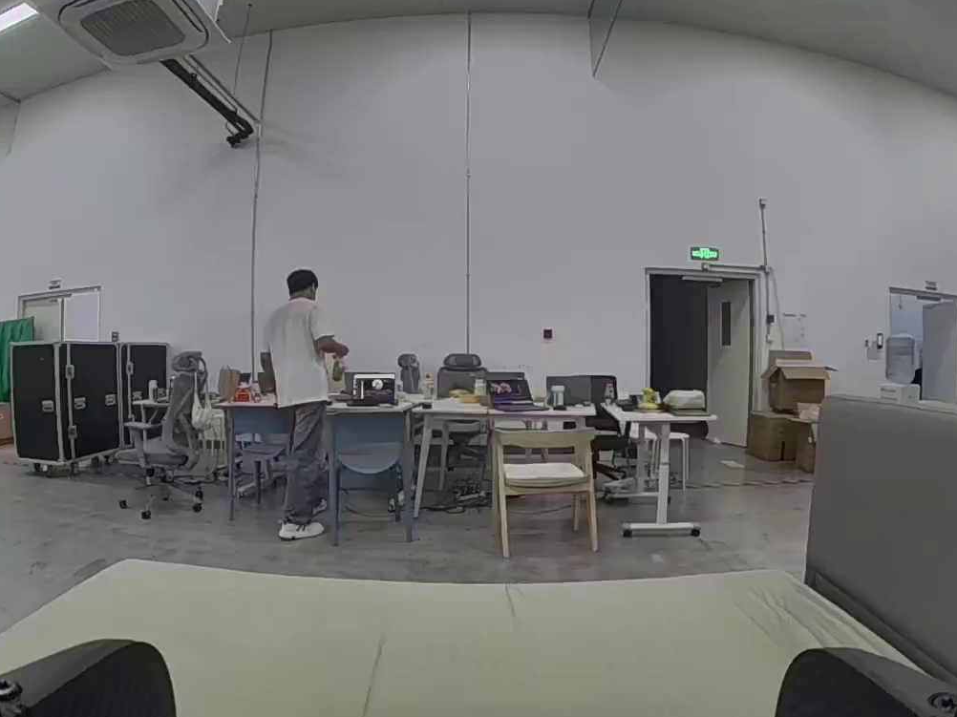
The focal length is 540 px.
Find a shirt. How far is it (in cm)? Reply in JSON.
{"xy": [298, 324], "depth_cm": 325.5}
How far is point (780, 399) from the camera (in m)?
5.55
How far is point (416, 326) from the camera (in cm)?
599.8
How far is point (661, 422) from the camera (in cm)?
309.4
